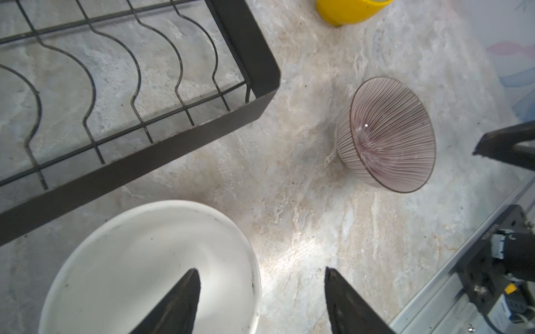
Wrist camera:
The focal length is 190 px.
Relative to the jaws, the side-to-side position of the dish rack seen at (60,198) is 116 millimeters to the left.
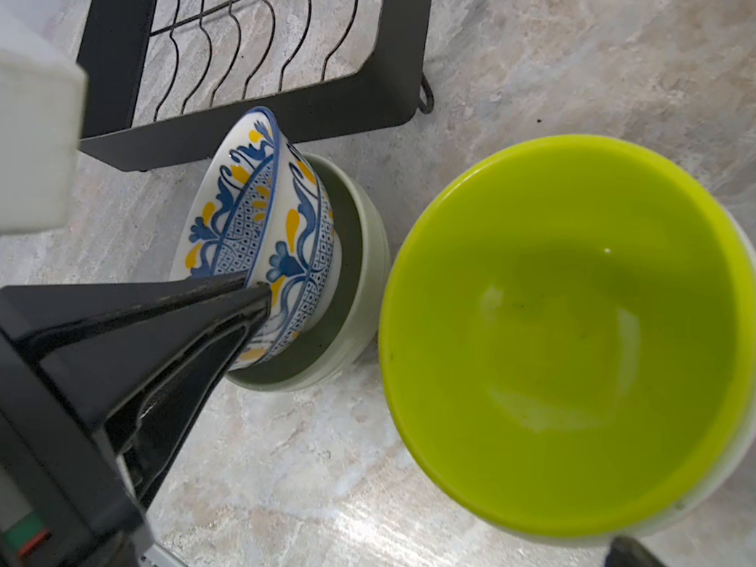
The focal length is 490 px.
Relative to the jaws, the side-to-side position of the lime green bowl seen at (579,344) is 76 millimeters to the right.
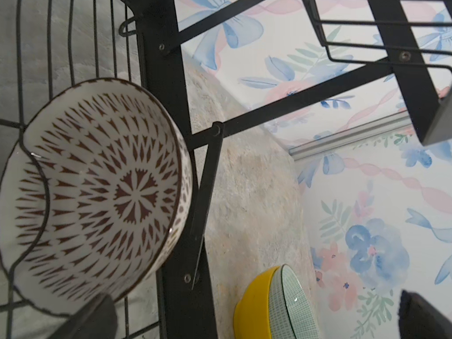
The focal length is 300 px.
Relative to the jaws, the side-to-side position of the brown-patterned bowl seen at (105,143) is 93 millimeters to the left.
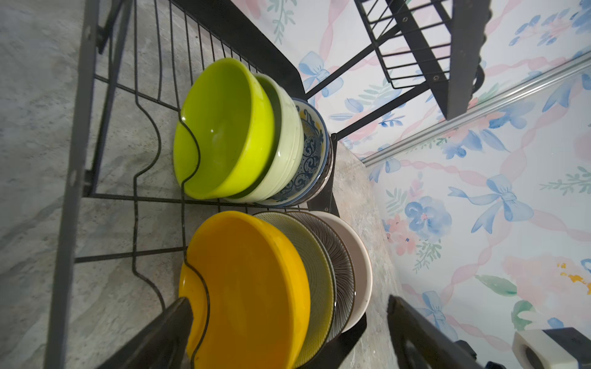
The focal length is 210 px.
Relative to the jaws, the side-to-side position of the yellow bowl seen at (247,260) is 31 millimeters to the left.
